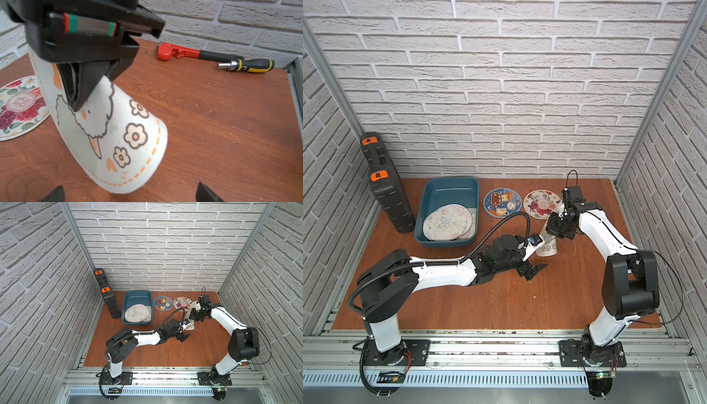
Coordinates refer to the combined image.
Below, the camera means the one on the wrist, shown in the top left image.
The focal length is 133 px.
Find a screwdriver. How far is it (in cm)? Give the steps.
Pixel: (247, 65)
Edges: (217, 65), (274, 65)
Apparent size = 274 - 217 = 57 px
Actual size ≈ 12.9 cm
Depth = focal length × actual size / apparent size = 133 × 12.9 / 57 = 30.1 cm
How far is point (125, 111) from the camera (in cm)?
10.0
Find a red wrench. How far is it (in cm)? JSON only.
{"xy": [177, 52], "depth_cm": 36.9}
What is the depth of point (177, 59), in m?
0.372
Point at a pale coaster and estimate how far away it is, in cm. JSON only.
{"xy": [129, 139], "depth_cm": 10.0}
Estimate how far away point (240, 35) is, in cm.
38.2
